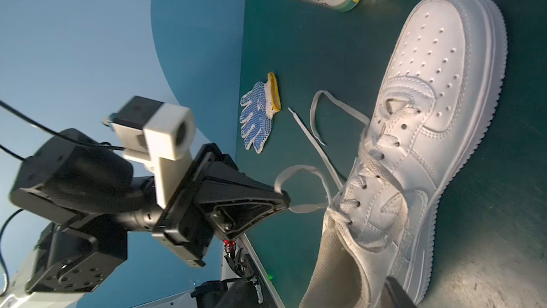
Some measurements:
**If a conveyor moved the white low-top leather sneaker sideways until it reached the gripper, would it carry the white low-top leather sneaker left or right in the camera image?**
Left.

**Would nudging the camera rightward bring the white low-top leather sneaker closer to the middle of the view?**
Yes.

